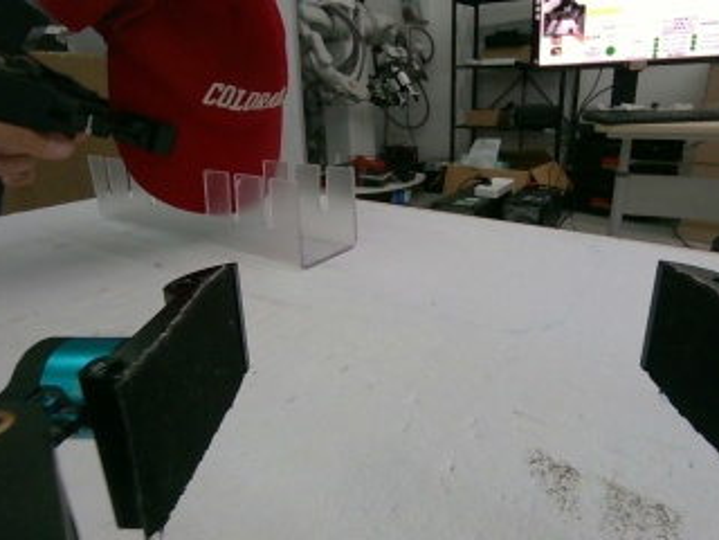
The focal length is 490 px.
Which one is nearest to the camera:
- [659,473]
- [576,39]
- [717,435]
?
[717,435]

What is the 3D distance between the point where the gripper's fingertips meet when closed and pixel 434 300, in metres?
0.202

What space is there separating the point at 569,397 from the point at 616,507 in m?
0.060

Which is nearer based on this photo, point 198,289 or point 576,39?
point 198,289

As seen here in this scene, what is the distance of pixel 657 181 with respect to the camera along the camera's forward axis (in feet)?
5.348

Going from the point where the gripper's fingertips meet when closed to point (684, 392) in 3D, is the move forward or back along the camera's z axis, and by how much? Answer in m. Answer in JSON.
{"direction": "back", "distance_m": 0.025}

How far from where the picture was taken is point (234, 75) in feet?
1.170

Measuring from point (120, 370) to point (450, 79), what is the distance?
3.503 m

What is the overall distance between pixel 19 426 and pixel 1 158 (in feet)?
1.192

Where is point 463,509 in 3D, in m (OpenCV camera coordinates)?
(0.035, 0.080, 0.161)

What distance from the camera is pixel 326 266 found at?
0.377m

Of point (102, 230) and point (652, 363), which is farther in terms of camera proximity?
point (102, 230)

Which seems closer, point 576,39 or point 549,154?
point 576,39

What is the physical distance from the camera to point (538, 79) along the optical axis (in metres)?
3.093

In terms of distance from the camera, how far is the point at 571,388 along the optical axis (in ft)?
0.713

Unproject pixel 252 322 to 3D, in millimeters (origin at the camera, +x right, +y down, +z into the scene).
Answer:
(-63, 31, 295)

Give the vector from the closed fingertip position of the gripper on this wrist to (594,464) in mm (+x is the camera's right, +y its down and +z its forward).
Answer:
(70, 64, 63)

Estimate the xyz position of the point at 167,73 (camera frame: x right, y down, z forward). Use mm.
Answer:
(-132, -136, 346)

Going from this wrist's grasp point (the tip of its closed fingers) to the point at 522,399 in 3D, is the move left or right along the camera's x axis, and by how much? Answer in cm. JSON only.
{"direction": "right", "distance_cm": 5.6}

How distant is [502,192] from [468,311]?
1.570 m

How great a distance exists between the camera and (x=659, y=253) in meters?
0.368

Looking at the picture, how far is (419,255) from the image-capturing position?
39.2 centimetres

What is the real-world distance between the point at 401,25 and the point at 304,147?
4.253 feet

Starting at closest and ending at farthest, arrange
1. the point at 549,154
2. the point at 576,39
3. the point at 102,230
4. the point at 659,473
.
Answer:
the point at 659,473, the point at 102,230, the point at 576,39, the point at 549,154

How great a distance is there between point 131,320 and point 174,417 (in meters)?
0.256

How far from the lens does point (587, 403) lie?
0.207 meters

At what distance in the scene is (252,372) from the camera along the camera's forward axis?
0.805 feet
